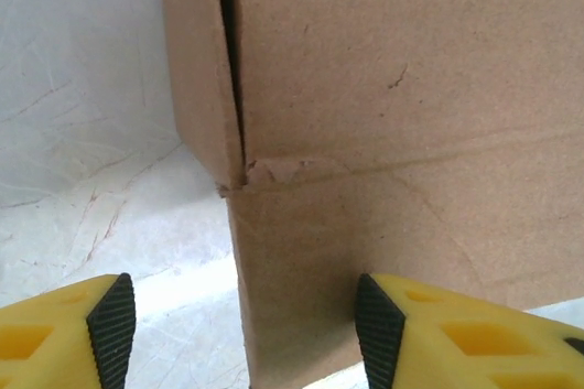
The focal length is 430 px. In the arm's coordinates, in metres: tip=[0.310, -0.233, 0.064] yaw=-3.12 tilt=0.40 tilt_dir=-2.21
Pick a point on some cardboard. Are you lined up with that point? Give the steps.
Cardboard: at (358, 187)
Where the gripper would land: (206, 226)
Offset right in the picture: about 0.024 m
Offset up in the picture: about 0.023 m
Picture right, in the arm's axes = (cos(yaw), sin(yaw)) = (cos(-3.12), sin(-3.12)) = (-1.000, -0.022)
Picture up, in the arm's axes = (-sin(yaw), cos(yaw)) = (0.022, -1.000)
Move = offset right * picture right + offset up * picture up = 0.024 * (-1.000, -0.022) + 0.023 * (0.022, -1.000) = (-0.023, -0.024) m
Goal = tip + move = (0.310, -0.233) + (-0.023, -0.024) = (0.287, -0.257) m
Distance to move = sqrt((-0.023)^2 + (-0.024)^2) = 0.033 m
Lined up (within 0.02 m)? 0.033 >= 0.02, so no
